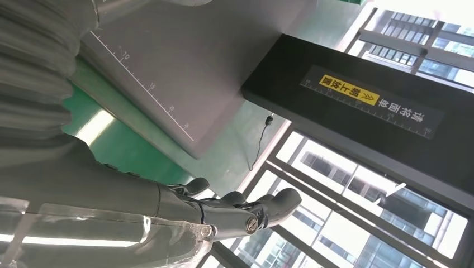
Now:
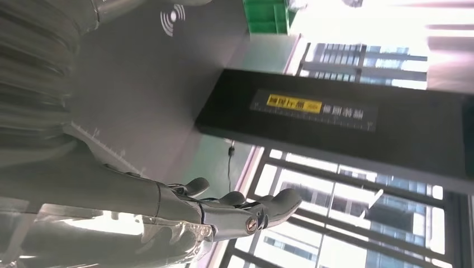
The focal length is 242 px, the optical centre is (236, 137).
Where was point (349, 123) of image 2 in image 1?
[404, 124]
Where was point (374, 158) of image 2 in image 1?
[420, 168]
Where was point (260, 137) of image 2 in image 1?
[304, 117]
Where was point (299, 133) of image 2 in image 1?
[346, 123]
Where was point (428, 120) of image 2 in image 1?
out of view
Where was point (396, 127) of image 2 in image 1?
[457, 140]
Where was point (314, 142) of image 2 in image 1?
[360, 135]
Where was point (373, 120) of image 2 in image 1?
[432, 128]
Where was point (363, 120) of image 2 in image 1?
[421, 124]
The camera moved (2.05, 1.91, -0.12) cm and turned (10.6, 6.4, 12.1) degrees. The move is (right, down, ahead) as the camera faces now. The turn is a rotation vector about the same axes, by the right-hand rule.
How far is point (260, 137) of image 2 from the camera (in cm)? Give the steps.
In image 1: (304, 117)
Lens distortion: small
Without the rotation = (304, 117) rotated by (-10.6, -6.4, -12.1) degrees = (275, 151)
Disparity in x = 275 - 260 = 15 px
Pixels from centre = 275 - 236 = 39 px
Depth = (focal length * move right - pixels from centre * move ahead) / disparity = (242 * 2.05 - 39 * (-0.12)) / 15 = (496.1 - (-4.68)) / 15 = 500.78 / 15 = 33.4 cm
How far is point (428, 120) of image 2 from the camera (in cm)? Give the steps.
In image 1: out of view, so can't triangulate
Depth ≈ 28.4 cm
